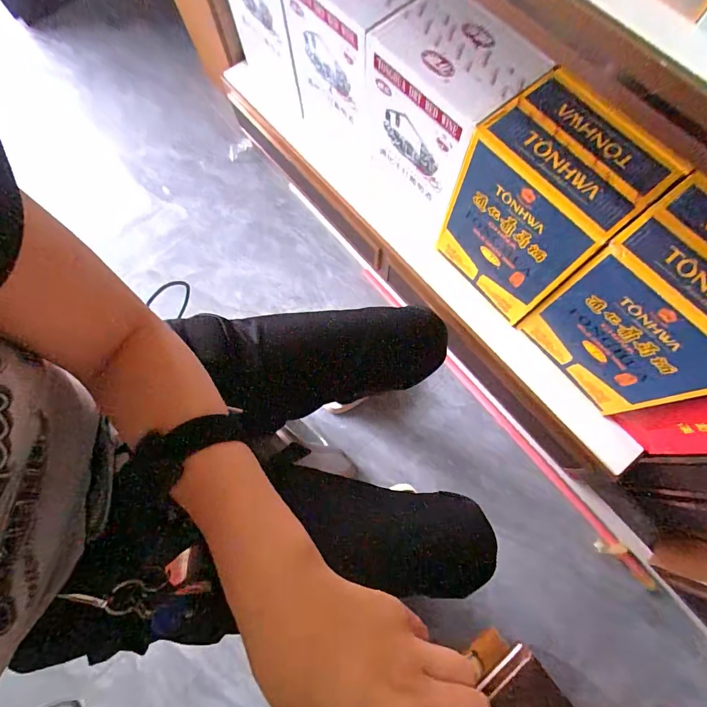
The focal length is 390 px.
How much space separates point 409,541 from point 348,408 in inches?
18.18

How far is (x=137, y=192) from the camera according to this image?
1.08 metres

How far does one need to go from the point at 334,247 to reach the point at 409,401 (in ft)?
1.52

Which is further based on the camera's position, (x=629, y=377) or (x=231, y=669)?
(x=231, y=669)

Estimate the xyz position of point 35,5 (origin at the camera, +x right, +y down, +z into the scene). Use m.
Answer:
(-0.939, -1.029, 1.160)

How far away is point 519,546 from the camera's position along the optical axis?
0.90 meters

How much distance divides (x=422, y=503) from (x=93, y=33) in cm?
157.3

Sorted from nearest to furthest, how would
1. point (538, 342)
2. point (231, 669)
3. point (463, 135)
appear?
point (463, 135)
point (538, 342)
point (231, 669)

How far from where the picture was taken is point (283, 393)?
1.767 feet

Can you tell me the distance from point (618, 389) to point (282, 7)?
892 mm

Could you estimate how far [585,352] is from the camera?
0.69 m

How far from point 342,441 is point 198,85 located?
1.02m

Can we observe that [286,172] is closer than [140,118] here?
Yes

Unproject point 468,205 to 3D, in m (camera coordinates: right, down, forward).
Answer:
(0.197, -0.254, 0.674)

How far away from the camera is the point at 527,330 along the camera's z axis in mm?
780

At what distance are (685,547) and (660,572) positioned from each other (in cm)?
7.1

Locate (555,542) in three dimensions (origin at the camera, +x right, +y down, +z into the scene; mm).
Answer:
(450, 421, 882)

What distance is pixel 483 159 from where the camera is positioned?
0.59 meters

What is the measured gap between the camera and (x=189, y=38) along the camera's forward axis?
40.03 inches

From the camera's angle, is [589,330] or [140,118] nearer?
[589,330]

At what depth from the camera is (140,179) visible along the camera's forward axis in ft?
3.45

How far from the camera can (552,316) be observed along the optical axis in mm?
695

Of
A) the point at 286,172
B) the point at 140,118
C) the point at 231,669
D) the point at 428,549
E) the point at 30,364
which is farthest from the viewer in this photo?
the point at 140,118
